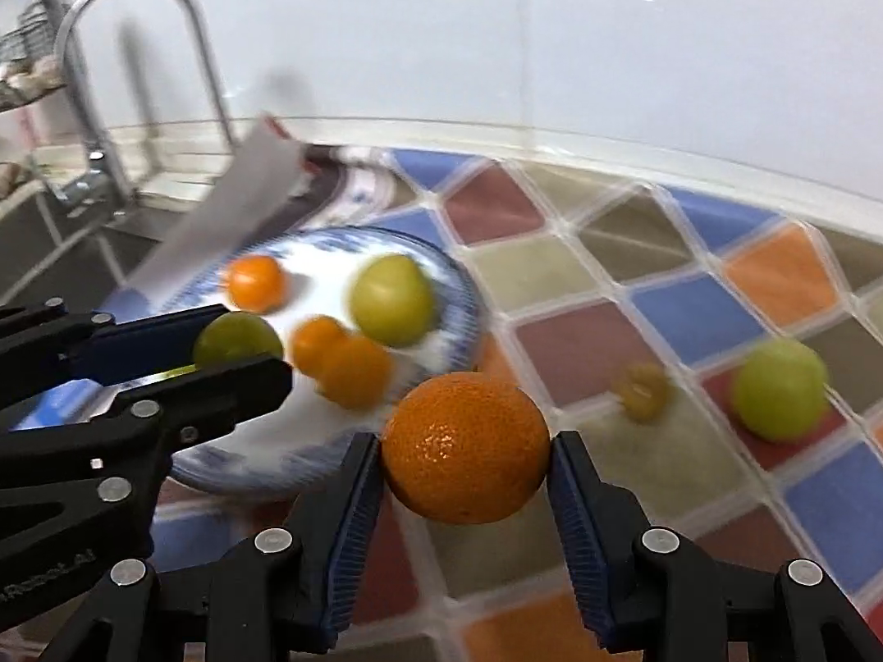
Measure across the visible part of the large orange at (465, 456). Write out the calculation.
Physical size ~ 3.8 cm
Edges: (465, 372), (465, 523)
Size in the image = 523 - 372 = 151 px
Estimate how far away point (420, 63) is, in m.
0.36
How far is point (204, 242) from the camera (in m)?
0.37
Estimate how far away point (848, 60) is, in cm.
22.3
